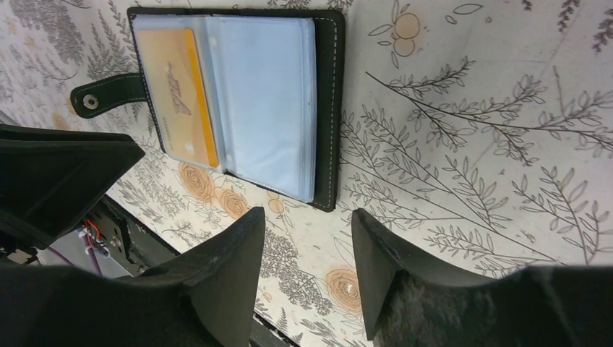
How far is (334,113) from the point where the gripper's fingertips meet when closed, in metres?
0.051

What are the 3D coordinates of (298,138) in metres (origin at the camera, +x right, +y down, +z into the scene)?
(-0.006, -0.020, 0.166)

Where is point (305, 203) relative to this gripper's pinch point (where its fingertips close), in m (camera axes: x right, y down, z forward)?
(-0.002, -0.002, 0.050)

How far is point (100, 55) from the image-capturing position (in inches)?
9.67

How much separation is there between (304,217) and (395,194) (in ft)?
0.218

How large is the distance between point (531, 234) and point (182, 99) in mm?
204

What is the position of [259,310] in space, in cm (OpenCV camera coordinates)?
(-4.7, 12.5, 29.1)

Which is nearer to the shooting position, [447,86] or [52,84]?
[447,86]

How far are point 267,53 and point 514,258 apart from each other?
0.502ft

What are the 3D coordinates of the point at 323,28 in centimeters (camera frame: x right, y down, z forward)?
(0.6, -6.6, 13.7)

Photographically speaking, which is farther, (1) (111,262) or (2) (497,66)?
(1) (111,262)

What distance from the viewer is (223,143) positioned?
0.198 metres

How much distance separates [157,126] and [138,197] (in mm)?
123

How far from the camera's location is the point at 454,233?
0.154 m

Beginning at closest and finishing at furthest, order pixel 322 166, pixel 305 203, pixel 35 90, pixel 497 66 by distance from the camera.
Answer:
pixel 497 66 < pixel 322 166 < pixel 305 203 < pixel 35 90

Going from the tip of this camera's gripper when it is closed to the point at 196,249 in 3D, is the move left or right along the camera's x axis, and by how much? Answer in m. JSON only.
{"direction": "left", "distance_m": 0.033}

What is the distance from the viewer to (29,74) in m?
0.328

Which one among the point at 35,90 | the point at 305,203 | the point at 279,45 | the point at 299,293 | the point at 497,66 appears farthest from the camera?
the point at 35,90

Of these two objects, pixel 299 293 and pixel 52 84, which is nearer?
pixel 299 293

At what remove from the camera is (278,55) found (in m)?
0.151

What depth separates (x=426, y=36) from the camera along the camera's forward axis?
0.405ft

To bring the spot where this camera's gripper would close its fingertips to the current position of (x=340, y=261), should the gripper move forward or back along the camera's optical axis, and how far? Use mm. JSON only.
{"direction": "forward", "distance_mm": 56}

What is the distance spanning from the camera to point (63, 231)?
0.201 m

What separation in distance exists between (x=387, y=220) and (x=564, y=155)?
0.273 ft

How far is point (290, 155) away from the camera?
0.569 ft

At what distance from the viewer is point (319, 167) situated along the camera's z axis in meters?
0.170

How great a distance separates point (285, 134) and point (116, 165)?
0.133 metres
